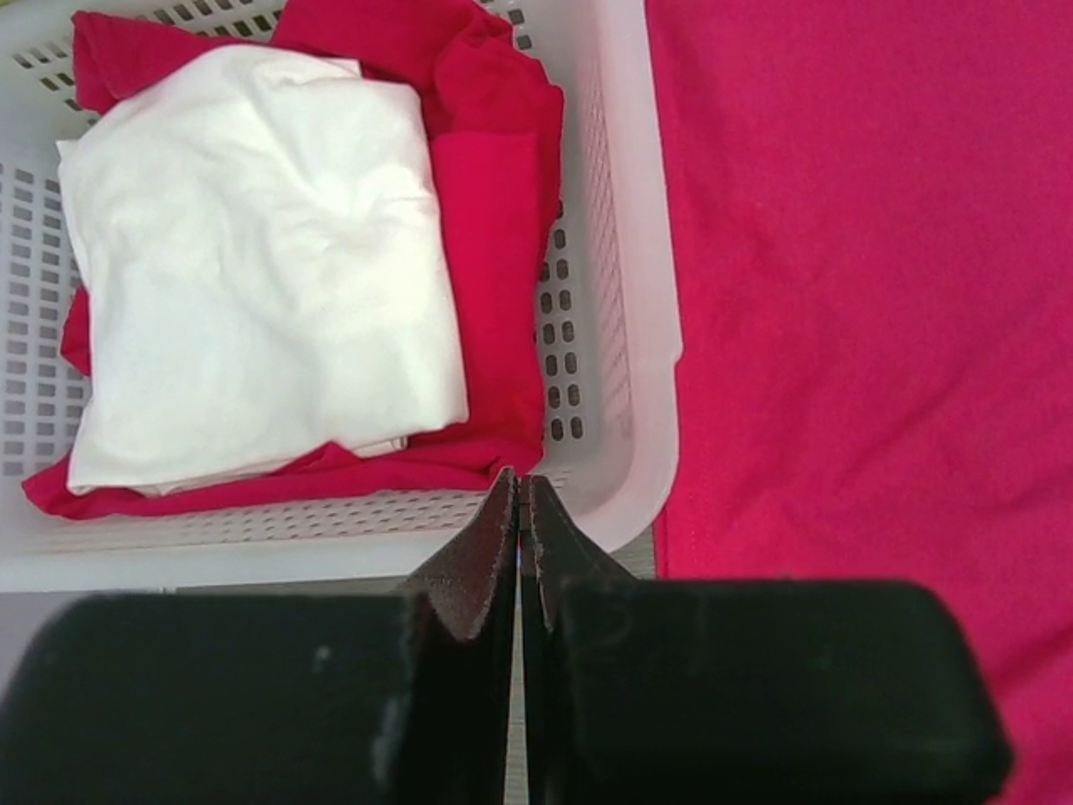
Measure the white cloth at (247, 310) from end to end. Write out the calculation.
True span: about 18.6 cm
Edge pixels: (207, 54), (273, 468)
Span in pixels = sqrt((273 - 207)^2 + (468 - 54)^2) = 419 px
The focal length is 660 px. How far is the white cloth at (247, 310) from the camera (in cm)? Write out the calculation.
Distance = focal length * true span / span in pixels = 660 * 18.6 / 419 = 29.3 cm
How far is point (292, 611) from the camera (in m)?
0.034
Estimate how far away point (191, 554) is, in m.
0.245
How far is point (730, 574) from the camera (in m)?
0.294
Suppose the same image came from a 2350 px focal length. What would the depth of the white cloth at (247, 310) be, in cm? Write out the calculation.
Distance = focal length * true span / span in pixels = 2350 * 18.6 / 419 = 104.3 cm
